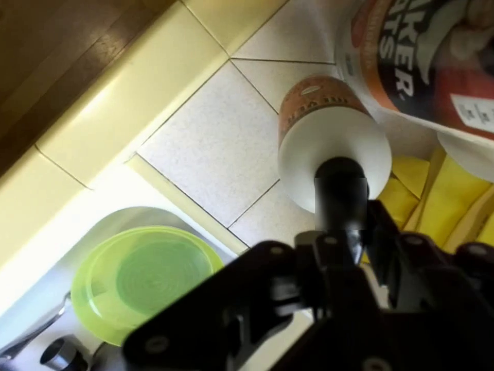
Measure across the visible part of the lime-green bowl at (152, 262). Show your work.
Physical size ≈ 16.6 cm
Edge pixels: (78, 318), (189, 233)
Size in the image = √((189 − 78)² + (318 − 233)²) = 140 px
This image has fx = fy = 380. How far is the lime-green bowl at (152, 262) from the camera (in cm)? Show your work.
Depth = focal length × physical size ÷ size in the image = 380 × 16.6 ÷ 140 = 45.1 cm
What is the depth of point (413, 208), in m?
0.353
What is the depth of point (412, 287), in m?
0.105
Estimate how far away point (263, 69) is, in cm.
31.4
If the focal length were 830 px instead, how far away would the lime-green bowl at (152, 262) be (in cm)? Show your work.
Depth = focal length × physical size ÷ size in the image = 830 × 16.6 ÷ 140 = 98.4 cm
